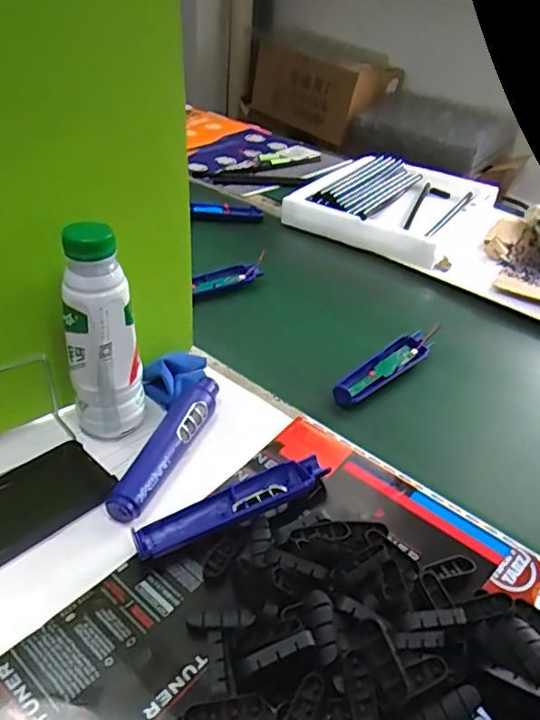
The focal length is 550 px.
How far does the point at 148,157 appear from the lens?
432 mm

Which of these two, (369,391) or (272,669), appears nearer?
(272,669)

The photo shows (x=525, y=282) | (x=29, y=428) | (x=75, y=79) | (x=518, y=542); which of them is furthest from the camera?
(x=525, y=282)

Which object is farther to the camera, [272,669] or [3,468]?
[3,468]

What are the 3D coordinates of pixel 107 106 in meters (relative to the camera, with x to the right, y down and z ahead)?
(-0.102, -0.159, 0.344)

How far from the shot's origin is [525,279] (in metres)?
0.876

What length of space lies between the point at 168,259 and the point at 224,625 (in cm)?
32.4

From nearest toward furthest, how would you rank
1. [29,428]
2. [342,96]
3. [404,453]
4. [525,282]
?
[29,428]
[404,453]
[525,282]
[342,96]

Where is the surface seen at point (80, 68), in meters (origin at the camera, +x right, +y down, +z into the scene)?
(-0.098, -0.151, 0.285)

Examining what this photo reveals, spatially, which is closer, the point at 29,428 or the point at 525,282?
the point at 29,428

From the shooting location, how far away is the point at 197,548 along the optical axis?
43.6 cm

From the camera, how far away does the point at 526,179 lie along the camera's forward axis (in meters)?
2.411

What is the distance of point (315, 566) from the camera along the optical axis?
1.309 ft

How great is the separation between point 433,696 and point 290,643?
0.094 meters

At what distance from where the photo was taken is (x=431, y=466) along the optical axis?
59.1 cm

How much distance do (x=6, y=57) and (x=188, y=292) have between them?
0.369 metres

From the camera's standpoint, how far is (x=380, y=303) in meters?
0.852

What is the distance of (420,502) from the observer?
484 mm

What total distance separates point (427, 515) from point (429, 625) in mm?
130

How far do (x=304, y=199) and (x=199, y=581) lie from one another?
2.466 feet

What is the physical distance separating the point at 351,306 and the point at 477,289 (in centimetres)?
20.1

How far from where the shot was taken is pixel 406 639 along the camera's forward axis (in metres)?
0.346

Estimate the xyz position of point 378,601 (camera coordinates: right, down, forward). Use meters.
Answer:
(0.074, 0.166, 0.378)
